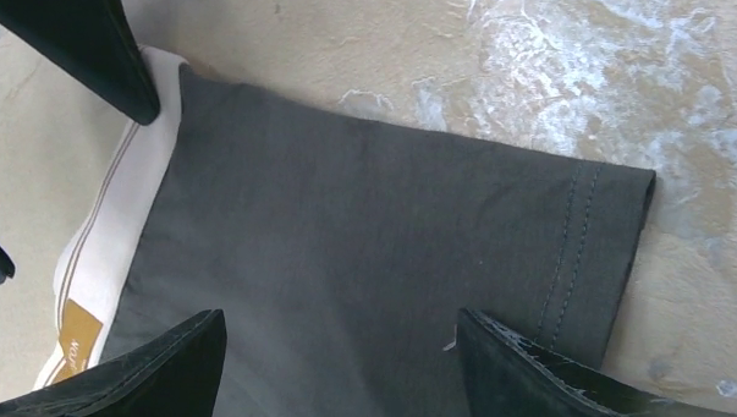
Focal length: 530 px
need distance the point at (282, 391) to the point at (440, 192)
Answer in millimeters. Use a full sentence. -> The Euclidean distance from the point at (282, 391) to the point at (440, 192) measures 90 mm.
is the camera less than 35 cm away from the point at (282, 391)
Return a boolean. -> true
